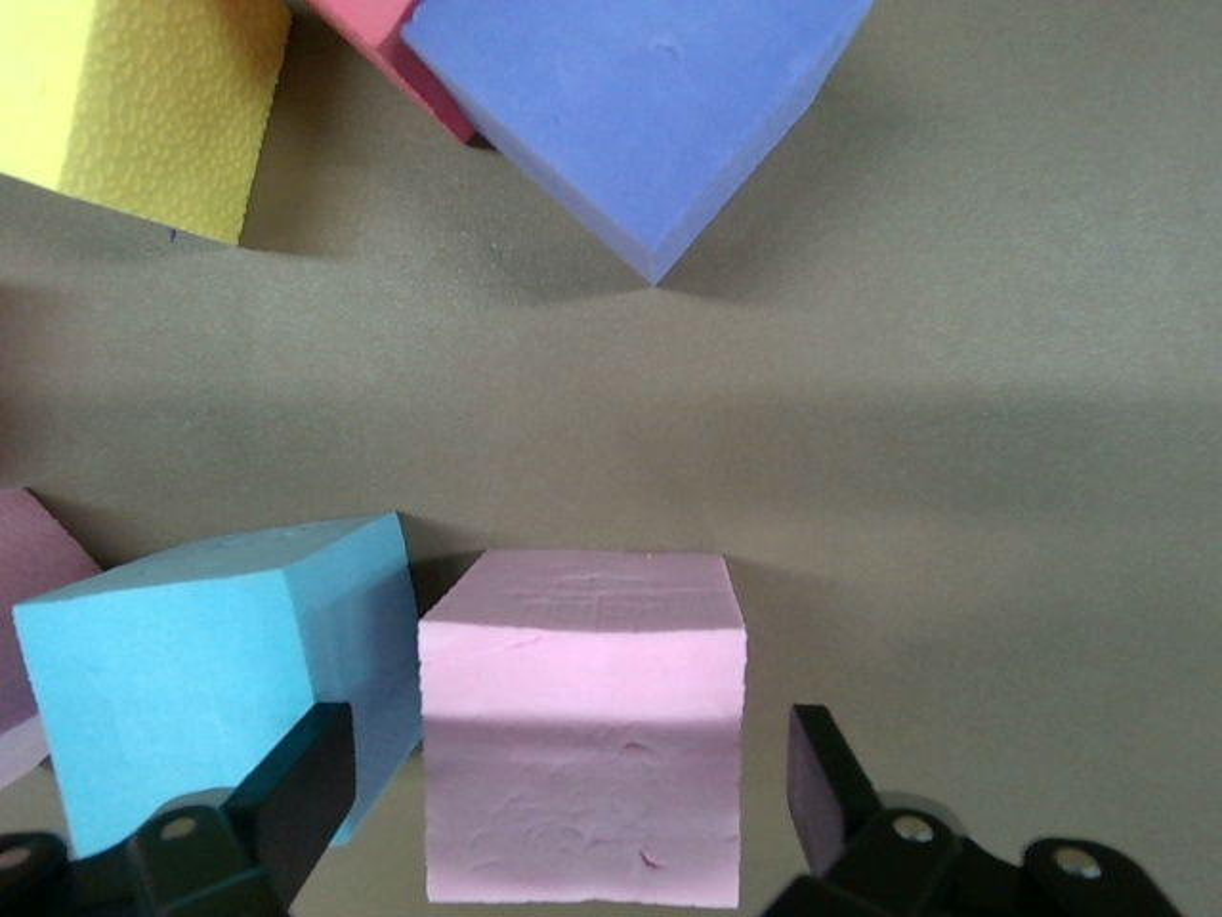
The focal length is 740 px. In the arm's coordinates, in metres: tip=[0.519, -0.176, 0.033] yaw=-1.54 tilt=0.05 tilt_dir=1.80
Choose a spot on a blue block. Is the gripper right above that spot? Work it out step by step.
Blue block: pixel (176, 663)
Spot straight below the gripper: (570, 746)
Gap right in the image ≈ -0.077 m
Gap up in the image ≈ 0.026 m
Image right, in the arm's axes = (cos(yaw), sin(yaw)) = (cos(-1.54), sin(-1.54)) = (0.031, -1.000)
Image up, in the arm's axes = (-sin(yaw), cos(yaw)) = (1.000, 0.031)
Move = gap right * image right + gap up * image up = -0.077 * (0.031, -1.000) + 0.026 * (1.000, 0.031) = (0.024, 0.078) m
Target = tip + move = (0.519, -0.176) + (0.024, 0.078) = (0.543, -0.098) m
Distance to move = sqrt(0.024^2 + 0.078^2) = 0.082 m
Lined up (within 0.02 m)? 0.082 >= 0.02, so no
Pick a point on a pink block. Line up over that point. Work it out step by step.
Pink block: pixel (583, 673)
Spot straight below the gripper: (570, 746)
Gap right in the image ≈ 0.005 m
Gap up in the image ≈ 0.026 m
Image right, in the arm's axes = (cos(yaw), sin(yaw)) = (cos(-1.54), sin(-1.54)) = (0.031, -1.000)
Image up, in the arm's axes = (-sin(yaw), cos(yaw)) = (1.000, 0.031)
Move = gap right * image right + gap up * image up = 0.005 * (0.031, -1.000) + 0.026 * (1.000, 0.031) = (0.026, -0.004) m
Target = tip + move = (0.519, -0.176) + (0.026, -0.004) = (0.545, -0.180) m
Distance to move = sqrt(0.026^2 + (-0.004)^2) = 0.026 m
Already lined up (within 0.02 m)? 0.026 >= 0.02, so no
